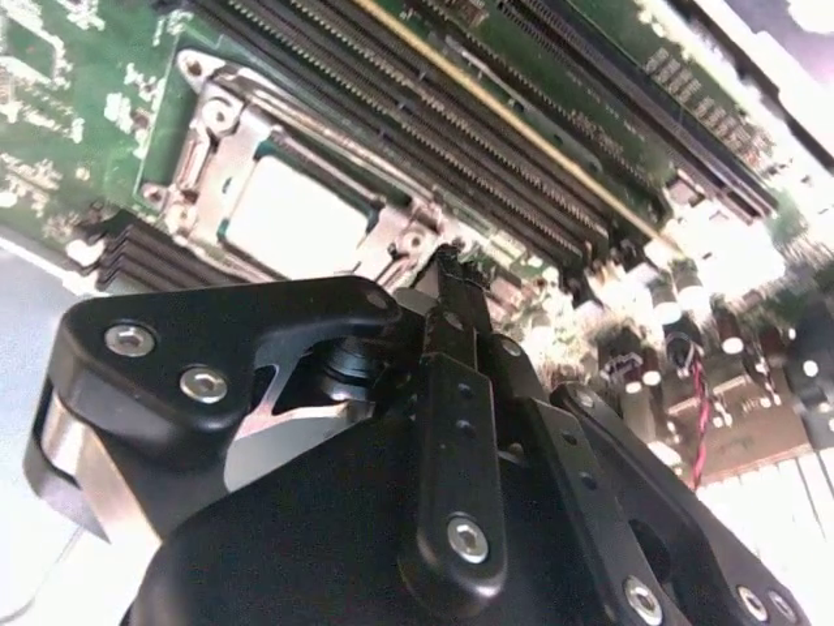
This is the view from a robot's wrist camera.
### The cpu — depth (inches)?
Roughly 6.6 in.

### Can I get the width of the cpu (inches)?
1.7 in, roughly.

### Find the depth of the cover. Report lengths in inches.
6.3 in from the camera.

